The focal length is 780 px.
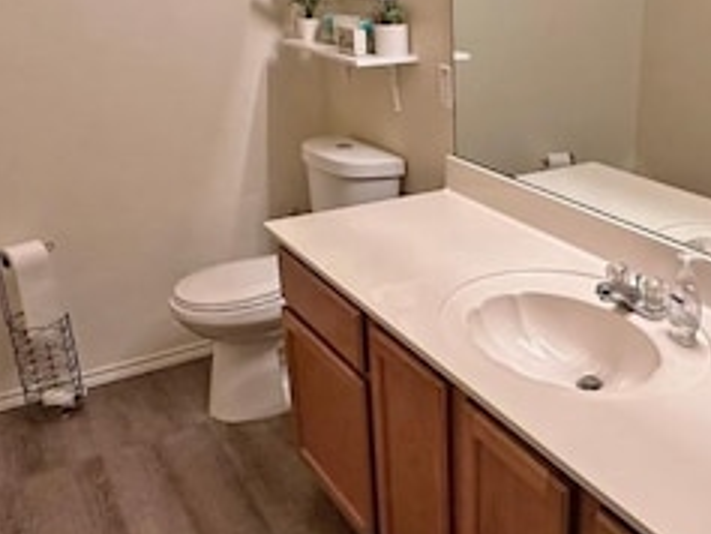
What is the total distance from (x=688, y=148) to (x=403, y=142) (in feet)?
3.94

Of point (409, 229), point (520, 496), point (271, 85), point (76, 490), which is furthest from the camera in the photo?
point (271, 85)

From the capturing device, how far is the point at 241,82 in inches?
117

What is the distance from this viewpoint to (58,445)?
9.11 feet

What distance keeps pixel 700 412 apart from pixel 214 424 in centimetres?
195

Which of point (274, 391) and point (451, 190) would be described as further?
point (274, 391)

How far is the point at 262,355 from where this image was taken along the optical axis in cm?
277

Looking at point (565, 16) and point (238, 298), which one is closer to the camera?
point (565, 16)

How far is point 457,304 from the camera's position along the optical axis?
1546mm

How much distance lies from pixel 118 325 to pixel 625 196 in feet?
6.70

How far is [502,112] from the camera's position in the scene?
6.71ft

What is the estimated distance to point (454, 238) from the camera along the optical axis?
6.27ft

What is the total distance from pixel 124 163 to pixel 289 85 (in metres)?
0.62

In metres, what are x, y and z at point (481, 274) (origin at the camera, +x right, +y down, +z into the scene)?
(0.28, 0.02, 1.68)

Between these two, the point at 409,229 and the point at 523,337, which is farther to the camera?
the point at 409,229

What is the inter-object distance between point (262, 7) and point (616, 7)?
64.0 inches

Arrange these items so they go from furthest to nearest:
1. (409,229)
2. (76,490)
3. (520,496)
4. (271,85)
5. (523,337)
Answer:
(271,85) → (76,490) → (409,229) → (523,337) → (520,496)

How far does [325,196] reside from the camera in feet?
9.07

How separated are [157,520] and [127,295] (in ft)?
3.22

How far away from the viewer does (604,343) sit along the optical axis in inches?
57.8

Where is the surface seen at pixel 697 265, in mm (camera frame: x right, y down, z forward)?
(660, -2, 1406)

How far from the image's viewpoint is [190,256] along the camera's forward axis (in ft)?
10.2

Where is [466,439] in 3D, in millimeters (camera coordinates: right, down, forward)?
(195, 289, 1319)
